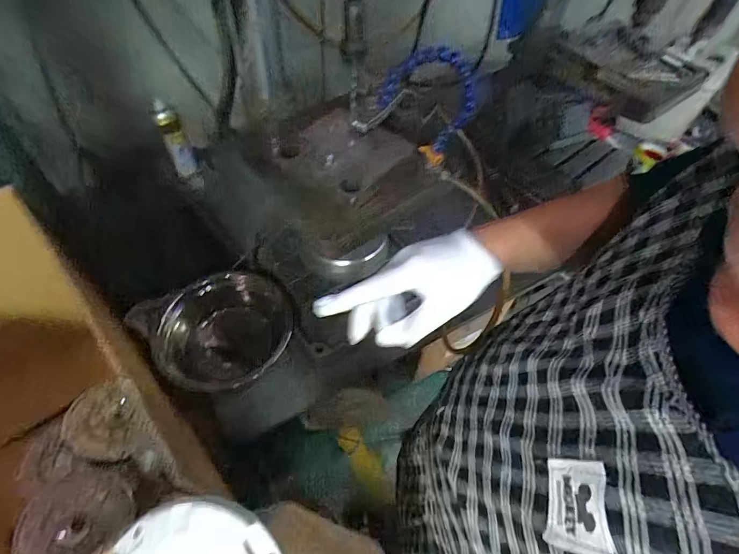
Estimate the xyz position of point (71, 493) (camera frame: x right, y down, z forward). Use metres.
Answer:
(-0.429, 0.311, 0.552)

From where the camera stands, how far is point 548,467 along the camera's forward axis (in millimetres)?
228

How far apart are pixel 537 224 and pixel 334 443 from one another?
1.084 metres

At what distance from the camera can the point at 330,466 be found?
1231 mm

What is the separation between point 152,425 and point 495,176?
910mm

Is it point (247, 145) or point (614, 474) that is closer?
point (614, 474)

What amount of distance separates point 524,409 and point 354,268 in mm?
476

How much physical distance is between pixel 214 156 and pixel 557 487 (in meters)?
1.263

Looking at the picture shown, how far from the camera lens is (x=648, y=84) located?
0.772 m

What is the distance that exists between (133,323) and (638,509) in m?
0.803

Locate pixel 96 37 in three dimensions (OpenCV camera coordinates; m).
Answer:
(-0.611, -0.535, 0.856)

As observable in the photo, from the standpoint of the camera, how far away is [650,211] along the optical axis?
27.2 cm

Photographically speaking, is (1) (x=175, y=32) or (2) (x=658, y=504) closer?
(2) (x=658, y=504)

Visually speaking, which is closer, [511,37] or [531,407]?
[531,407]

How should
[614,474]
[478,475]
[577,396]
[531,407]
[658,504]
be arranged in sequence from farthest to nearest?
[478,475], [531,407], [577,396], [614,474], [658,504]

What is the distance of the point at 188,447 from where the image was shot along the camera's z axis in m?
0.615

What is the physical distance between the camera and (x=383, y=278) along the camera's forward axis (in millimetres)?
339

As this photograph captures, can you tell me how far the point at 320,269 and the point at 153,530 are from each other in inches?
19.74

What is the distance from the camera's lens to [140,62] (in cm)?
87.1

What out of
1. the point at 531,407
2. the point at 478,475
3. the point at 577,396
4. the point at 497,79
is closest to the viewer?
the point at 577,396

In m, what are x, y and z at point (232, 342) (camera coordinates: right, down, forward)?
(-0.256, 0.122, 0.717)

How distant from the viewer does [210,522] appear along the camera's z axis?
23.7 centimetres

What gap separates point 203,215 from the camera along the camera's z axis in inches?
40.89
